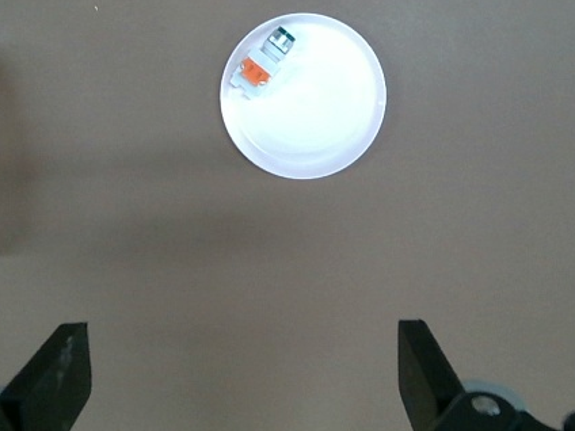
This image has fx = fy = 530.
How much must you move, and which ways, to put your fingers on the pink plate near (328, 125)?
Move the gripper 7.2 centimetres to the right, 2.6 centimetres up and 44.2 centimetres forward.
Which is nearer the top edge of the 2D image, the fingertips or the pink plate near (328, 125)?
The pink plate near (328, 125) is nearer the top of the 2D image than the fingertips.
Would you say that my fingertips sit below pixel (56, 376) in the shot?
No.
